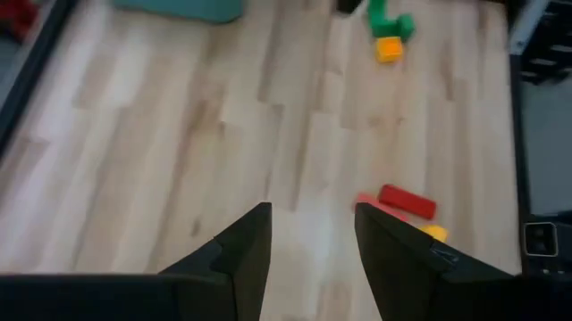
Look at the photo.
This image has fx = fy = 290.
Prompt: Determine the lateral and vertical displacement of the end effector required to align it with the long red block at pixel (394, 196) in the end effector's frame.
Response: right: 135 millimetres; down: 124 millimetres

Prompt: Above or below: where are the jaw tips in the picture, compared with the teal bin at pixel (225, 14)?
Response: below

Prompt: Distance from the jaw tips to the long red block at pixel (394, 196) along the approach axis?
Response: 263 millimetres

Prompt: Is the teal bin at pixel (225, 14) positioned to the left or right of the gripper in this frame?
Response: left

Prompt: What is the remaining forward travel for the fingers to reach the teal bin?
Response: 407 millimetres

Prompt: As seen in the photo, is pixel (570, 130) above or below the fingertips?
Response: above

